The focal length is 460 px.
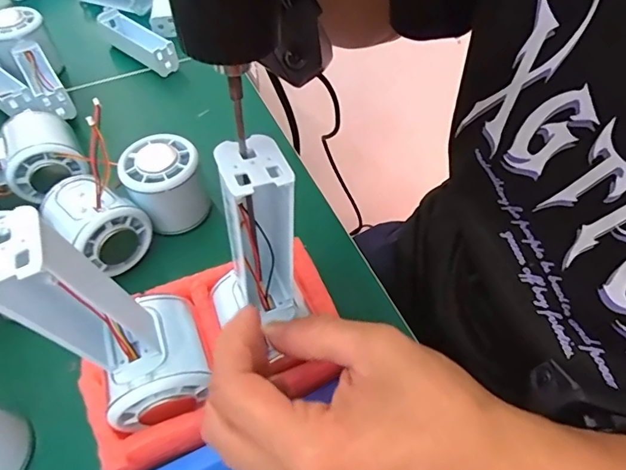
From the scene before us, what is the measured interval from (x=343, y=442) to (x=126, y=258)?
0.234 meters

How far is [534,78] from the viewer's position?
10.18 inches

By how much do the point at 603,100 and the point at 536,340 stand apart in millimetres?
151

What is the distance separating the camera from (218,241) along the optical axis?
1.233ft

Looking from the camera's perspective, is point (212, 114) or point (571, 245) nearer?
point (571, 245)

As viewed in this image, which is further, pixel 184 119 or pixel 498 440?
pixel 184 119

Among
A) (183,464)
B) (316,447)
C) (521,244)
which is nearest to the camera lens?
(316,447)

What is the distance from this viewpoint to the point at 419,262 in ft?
1.383

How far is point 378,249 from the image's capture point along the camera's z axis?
0.510 meters

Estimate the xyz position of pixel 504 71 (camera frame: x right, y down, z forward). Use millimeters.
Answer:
(114, -98, 274)

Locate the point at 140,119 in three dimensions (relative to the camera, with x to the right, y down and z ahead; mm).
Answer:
(-175, -117, 464)

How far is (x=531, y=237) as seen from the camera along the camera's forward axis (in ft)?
0.973

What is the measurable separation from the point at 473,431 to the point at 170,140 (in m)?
0.281

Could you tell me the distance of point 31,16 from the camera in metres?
0.465

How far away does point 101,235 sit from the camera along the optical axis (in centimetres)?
30.6

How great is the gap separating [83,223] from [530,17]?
29.1 cm

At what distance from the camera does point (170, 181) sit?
317 mm

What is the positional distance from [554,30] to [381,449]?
0.219m

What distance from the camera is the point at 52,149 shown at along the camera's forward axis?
34.9 centimetres

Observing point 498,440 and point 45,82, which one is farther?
point 45,82

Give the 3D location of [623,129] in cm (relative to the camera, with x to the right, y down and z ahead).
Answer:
(14.8, -5.0, 21.8)

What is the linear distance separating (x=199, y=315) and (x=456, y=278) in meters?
0.205

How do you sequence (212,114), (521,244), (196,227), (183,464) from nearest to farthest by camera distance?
(183,464) → (521,244) → (196,227) → (212,114)
